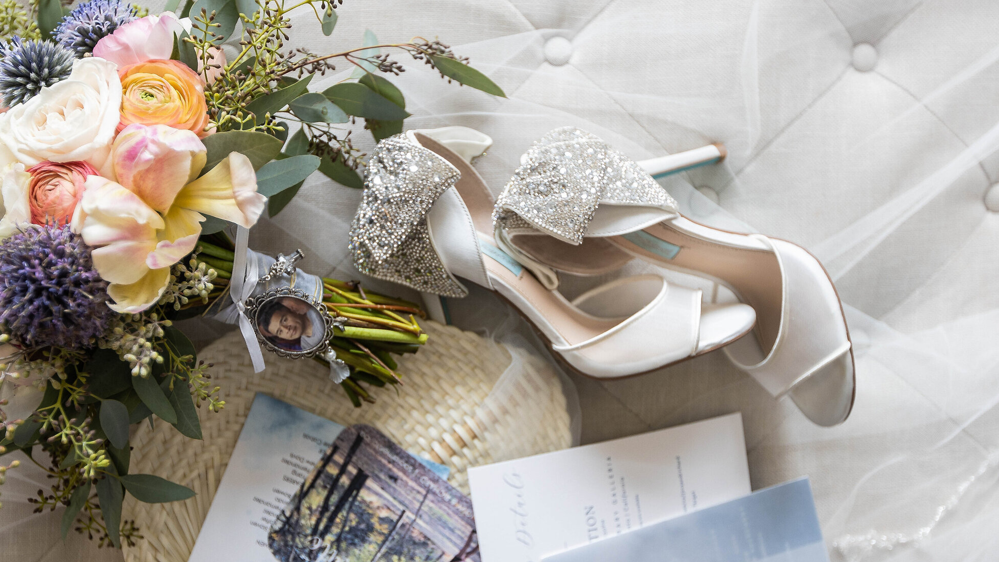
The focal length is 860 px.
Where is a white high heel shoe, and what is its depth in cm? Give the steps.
Location: (460, 241)
Edge pixels: (369, 186), (706, 351)
Apparent size = √((706 - 369)² + (351 - 186)²) = 375 px
Actual size ≈ 21.2 cm
Distance = focal length × actual size / apparent size = 860 × 21.2 / 375 = 48.6 cm
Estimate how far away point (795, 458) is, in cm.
52.0
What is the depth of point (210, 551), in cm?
50.8
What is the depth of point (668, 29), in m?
0.51
